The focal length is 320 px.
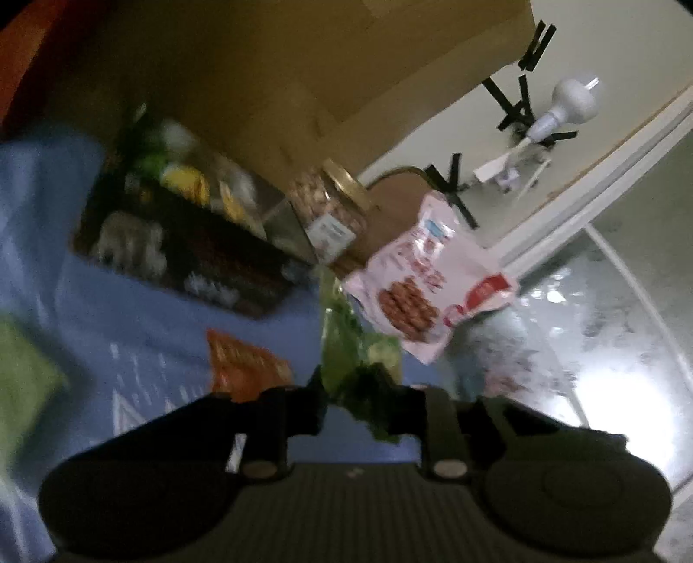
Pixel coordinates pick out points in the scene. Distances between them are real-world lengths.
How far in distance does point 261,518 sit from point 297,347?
0.281 m

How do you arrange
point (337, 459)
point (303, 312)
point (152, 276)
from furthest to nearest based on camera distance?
point (303, 312)
point (337, 459)
point (152, 276)

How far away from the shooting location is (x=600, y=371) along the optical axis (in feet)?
1.719

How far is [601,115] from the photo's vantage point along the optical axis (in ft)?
1.524

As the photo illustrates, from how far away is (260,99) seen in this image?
300 mm

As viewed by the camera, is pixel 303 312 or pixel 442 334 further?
pixel 442 334

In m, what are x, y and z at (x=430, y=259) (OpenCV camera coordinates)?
(0.117, -0.059, 0.486)

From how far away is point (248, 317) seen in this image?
0.287m

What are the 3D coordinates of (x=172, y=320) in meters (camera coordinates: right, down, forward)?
(-0.133, 0.017, 0.208)

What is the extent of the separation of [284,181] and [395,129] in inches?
6.55

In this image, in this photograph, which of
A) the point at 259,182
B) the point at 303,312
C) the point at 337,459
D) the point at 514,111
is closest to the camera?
the point at 337,459

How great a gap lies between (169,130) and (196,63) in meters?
0.092

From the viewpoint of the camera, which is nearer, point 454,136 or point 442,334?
point 454,136

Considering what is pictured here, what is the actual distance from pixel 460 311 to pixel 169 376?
1.439 feet

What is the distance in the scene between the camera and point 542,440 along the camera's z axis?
6.4 centimetres

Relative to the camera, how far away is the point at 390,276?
0.511 meters

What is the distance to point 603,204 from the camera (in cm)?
59.2

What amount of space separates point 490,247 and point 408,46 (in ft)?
1.714

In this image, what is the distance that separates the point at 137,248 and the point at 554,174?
750 millimetres

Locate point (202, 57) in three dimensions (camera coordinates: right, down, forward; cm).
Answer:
(-15.5, -24.5, 23.3)

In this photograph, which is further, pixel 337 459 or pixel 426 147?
pixel 426 147

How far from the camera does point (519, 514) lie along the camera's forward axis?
4.3 centimetres

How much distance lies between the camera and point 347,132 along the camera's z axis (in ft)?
1.229
